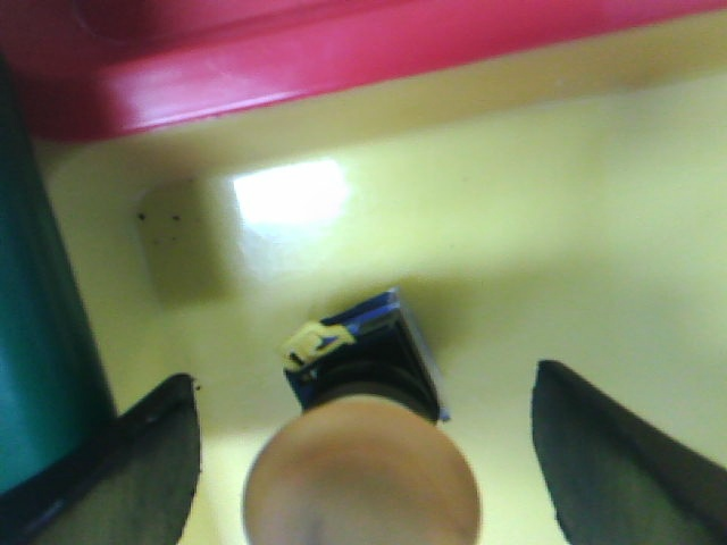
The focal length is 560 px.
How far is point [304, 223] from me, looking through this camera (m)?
0.154 metres

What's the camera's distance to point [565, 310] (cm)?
15.6 centimetres

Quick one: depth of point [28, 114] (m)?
0.118 metres

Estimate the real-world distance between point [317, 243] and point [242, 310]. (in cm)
2.9 centimetres

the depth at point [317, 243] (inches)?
6.1 inches

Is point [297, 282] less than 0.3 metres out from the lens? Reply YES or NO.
YES

